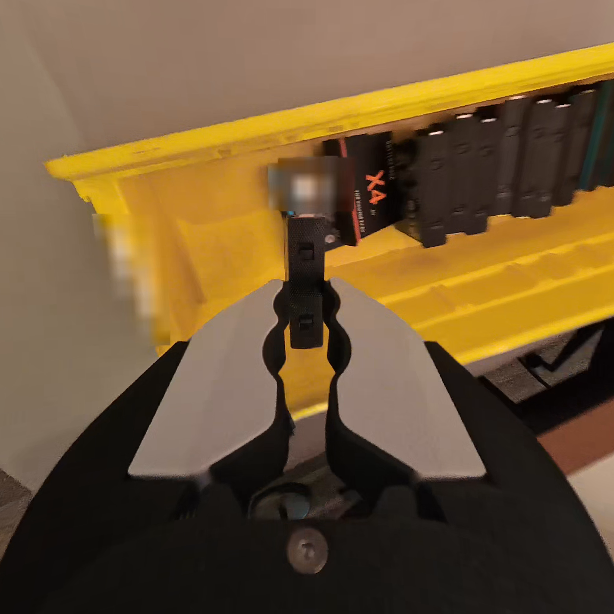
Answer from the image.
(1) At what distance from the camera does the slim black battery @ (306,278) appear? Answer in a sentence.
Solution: The slim black battery @ (306,278) is at a depth of 0.139 m.
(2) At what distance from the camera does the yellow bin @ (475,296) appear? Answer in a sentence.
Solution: The yellow bin @ (475,296) is at a depth of 0.179 m.
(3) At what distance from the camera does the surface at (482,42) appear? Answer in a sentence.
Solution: The surface at (482,42) is at a depth of 0.192 m.
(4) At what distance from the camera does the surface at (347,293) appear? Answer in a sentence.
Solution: The surface at (347,293) is at a depth of 0.115 m.
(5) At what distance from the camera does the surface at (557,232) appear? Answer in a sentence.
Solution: The surface at (557,232) is at a depth of 0.214 m.
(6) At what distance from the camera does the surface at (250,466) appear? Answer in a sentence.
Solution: The surface at (250,466) is at a depth of 0.069 m.
